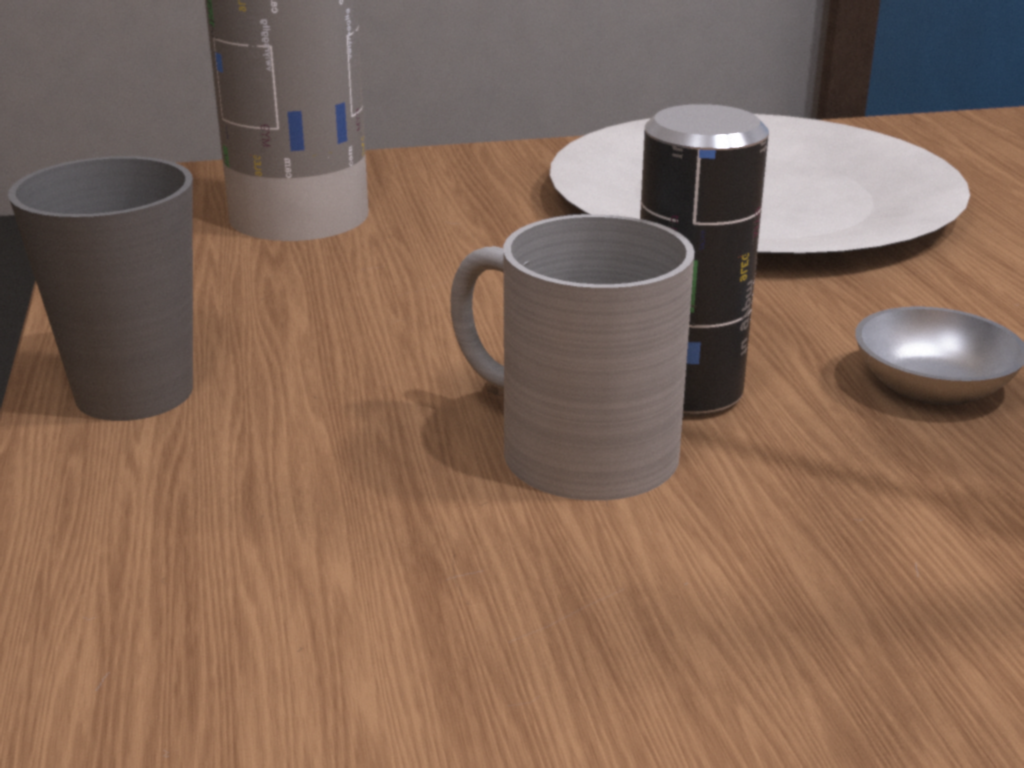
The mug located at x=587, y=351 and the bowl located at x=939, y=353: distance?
0.228 metres

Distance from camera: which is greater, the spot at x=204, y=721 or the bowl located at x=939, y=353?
the bowl located at x=939, y=353

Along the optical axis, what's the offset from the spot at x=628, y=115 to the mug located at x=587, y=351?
-2.580 metres

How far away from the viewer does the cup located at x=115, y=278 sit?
0.554 metres

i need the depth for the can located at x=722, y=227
0.551 metres

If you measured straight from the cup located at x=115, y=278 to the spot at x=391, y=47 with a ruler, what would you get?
2.532 metres

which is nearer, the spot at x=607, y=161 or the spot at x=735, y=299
the spot at x=735, y=299

